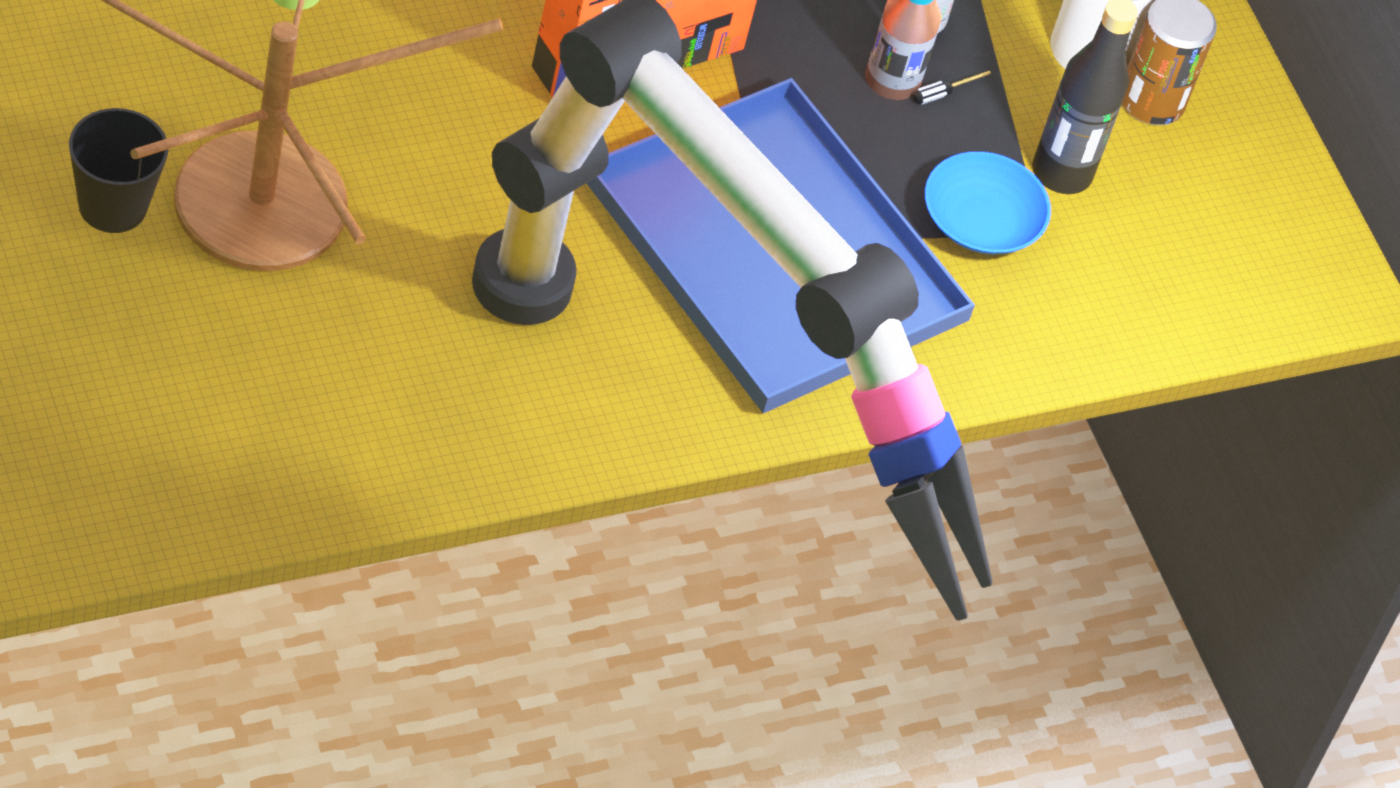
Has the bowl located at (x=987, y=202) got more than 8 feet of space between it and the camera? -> Yes.
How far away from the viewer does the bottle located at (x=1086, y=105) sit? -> 13.5 feet.
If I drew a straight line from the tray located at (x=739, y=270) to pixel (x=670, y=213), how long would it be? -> 0.3 feet.
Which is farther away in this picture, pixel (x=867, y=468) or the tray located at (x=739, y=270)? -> Pixel (x=867, y=468).
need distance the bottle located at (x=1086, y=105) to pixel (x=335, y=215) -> 2.3 feet.
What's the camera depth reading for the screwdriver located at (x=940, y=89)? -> 14.0 feet.
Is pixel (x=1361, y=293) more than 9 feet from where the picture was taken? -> Yes.
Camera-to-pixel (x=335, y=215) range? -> 13.3 feet.
